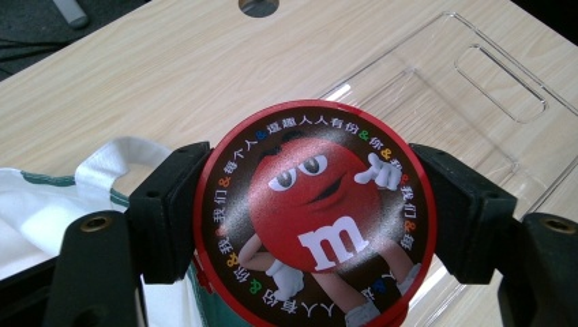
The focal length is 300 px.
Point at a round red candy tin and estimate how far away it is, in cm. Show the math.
Pixel: (314, 217)
Endpoints: (194, 212), (434, 212)
Span in pixels = 434 - 194 = 240 px
True span ~ 6.6 cm
Distance = focal length * true span / span in pixels = 300 * 6.6 / 240 = 8.2 cm
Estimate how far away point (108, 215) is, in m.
0.071
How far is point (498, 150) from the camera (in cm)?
30.2
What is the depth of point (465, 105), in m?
0.318
